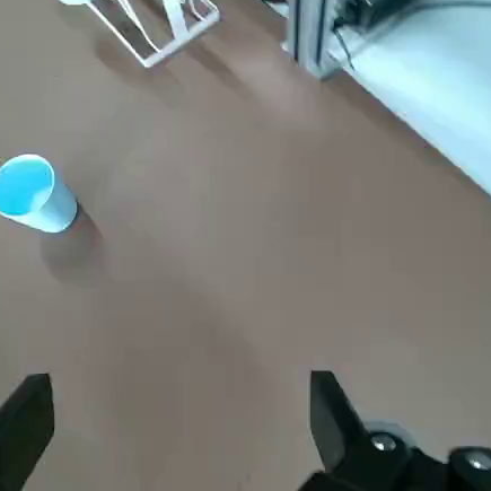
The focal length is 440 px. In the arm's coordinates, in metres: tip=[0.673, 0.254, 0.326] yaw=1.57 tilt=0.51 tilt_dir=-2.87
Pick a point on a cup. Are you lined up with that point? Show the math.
Cup: at (33, 193)
Spot straight below the gripper: (249, 386)
Gap right in the picture ≈ -0.251 m
Gap up in the picture ≈ 0.222 m
Picture right, in the arm's axes = (cos(yaw), sin(yaw)) = (cos(1.57), sin(1.57)) = (0.001, 1.000)
Picture up, in the arm's axes = (-sin(yaw), cos(yaw)) = (-1.000, 0.001)
Move = gap right * picture right + gap up * picture up = -0.251 * (0.001, 1.000) + 0.222 * (-1.000, 0.001) = (-0.222, -0.251) m
New position = tip + move = (0.673, 0.254) + (-0.222, -0.251) = (0.451, 0.003) m
Distance to move = sqrt((-0.222)^2 + (-0.251)^2) = 0.335 m
Lined up (within 0.02 m)? 0.335 >= 0.02, so no
